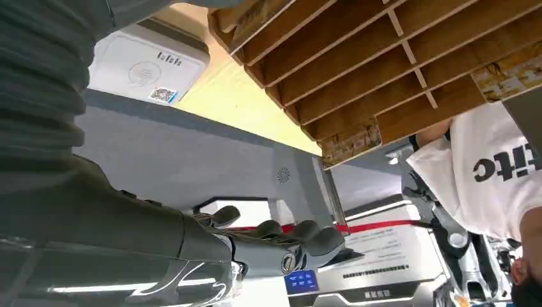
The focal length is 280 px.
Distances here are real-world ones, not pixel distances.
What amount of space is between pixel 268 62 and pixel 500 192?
2.919ft

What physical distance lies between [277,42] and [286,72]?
0.025 meters

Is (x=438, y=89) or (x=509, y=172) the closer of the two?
(x=438, y=89)

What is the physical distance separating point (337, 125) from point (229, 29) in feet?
0.408

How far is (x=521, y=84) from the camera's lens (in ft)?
0.559

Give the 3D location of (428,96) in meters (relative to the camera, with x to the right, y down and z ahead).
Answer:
(0.124, -0.046, 0.217)

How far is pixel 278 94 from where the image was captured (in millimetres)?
232

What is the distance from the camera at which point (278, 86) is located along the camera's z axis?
0.768 ft

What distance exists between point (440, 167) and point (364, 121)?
81.7cm

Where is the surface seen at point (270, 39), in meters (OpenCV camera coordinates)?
(-0.001, -0.080, 0.192)

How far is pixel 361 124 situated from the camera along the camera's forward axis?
9.36 inches

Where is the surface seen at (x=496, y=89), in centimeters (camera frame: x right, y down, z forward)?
(14.8, -4.4, 18.1)

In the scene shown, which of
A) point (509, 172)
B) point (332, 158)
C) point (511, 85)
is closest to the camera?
point (511, 85)

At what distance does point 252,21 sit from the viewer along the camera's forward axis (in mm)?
168

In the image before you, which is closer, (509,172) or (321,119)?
(321,119)

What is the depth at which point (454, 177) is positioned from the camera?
88.0 cm

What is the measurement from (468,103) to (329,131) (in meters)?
0.111

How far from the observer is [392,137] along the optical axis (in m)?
0.248

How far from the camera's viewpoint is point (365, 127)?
234mm

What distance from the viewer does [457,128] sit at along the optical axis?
0.865 m

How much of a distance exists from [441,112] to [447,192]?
808 millimetres

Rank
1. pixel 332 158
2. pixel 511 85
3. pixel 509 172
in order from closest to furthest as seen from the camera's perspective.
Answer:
pixel 511 85, pixel 332 158, pixel 509 172
